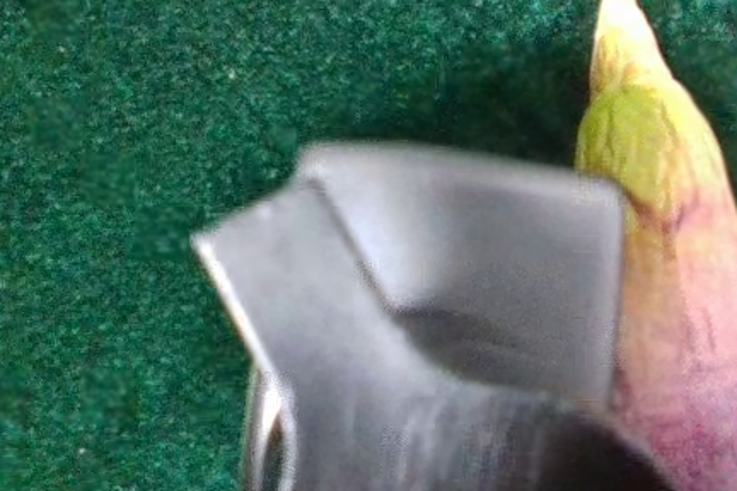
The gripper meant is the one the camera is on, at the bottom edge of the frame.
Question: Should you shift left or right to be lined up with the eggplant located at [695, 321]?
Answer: right

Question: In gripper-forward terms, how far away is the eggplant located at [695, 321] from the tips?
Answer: 3.1 cm

